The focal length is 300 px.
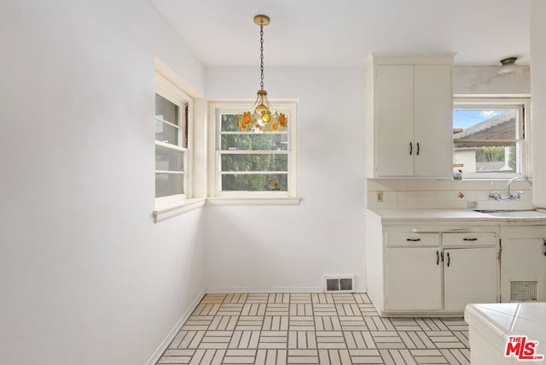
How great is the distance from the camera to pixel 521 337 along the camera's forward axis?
27.5 inches

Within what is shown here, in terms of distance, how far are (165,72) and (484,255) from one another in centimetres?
311

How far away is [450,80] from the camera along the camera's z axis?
9.45ft

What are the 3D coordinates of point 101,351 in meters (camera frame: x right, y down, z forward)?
(-0.84, 0.83, 1.45)

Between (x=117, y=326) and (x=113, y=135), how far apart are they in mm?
1021

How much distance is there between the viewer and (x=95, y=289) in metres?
1.41

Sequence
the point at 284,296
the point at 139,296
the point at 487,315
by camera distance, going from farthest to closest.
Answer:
the point at 284,296, the point at 139,296, the point at 487,315

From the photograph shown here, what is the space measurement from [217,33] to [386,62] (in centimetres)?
162

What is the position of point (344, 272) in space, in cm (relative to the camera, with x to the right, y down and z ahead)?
(78, 98, 323)

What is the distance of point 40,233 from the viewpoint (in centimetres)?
109

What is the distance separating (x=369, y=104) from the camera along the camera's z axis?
302 cm

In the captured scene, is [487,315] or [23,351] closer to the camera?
[487,315]

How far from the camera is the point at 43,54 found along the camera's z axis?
1109mm

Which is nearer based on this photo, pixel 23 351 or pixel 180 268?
pixel 23 351

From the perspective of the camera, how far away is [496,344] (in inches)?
28.7

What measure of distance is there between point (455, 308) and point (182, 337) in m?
2.34

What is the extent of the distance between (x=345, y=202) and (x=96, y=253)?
2.44 metres

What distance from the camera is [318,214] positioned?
3.23 metres

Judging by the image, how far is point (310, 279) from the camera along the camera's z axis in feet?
10.6

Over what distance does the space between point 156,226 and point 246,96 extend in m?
1.78

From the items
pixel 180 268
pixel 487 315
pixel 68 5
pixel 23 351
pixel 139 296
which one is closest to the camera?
pixel 487 315

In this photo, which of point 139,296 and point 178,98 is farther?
point 178,98

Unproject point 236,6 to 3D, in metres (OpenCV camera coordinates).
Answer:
(-0.25, -1.23, 2.07)
